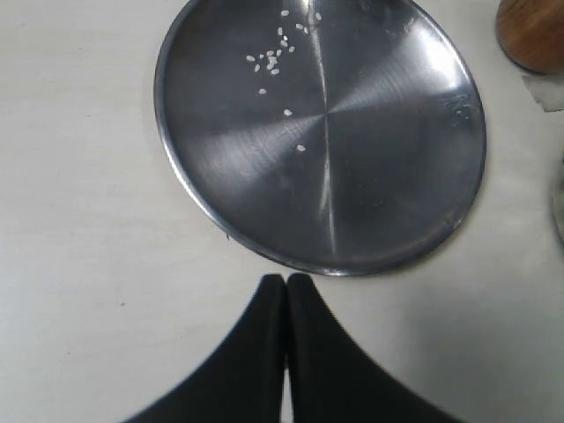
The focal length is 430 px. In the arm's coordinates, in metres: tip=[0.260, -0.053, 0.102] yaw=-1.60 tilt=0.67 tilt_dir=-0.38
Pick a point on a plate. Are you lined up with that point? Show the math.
Plate: at (378, 176)
Going straight down, the gripper lands at: (227, 308)
Error right in the picture ≈ 0.088 m
Error up in the picture ≈ 0.076 m
Picture right, in the arm's axes = (cos(yaw), sin(yaw)) = (cos(-1.60), sin(-1.60)) = (-0.029, -1.000)
Picture up, in the arm's axes = (-sin(yaw), cos(yaw)) = (1.000, -0.029)
Move = error right × picture right + error up × picture up = 0.088 × (-0.029, -1.000) + 0.076 × (1.000, -0.029) = (0.073, -0.090) m
Goal = tip + move = (0.260, -0.053) + (0.073, -0.090) = (0.333, -0.143) m
Distance to move = √(0.073² + (-0.090)²) = 0.116 m
Lined up (within 0.02 m)? 0.116 ≥ 0.02, so no
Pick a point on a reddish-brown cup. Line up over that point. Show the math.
Reddish-brown cup: at (534, 34)
Going straight down, the gripper lands at: (227, 308)
Error right in the picture ≈ 0.188 m
Error up in the picture ≈ 0.171 m
Picture right, in the arm's axes = (cos(yaw), sin(yaw)) = (cos(-1.60), sin(-1.60)) = (-0.029, -1.000)
Picture up, in the arm's axes = (-sin(yaw), cos(yaw)) = (1.000, -0.029)
Move = error right × picture right + error up × picture up = 0.188 × (-0.029, -1.000) + 0.171 × (1.000, -0.029) = (0.166, -0.193) m
Goal = tip + move = (0.260, -0.053) + (0.166, -0.193) = (0.426, -0.246) m
Distance to move = √(0.166² + (-0.193)²) = 0.255 m
Lined up before moving (within 0.02 m)? 0.255 ≥ 0.02, so no
